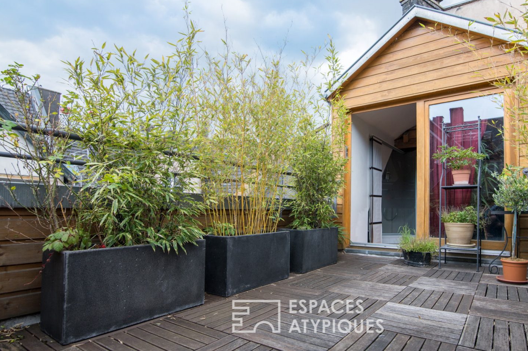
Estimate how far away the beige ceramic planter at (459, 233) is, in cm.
367.6
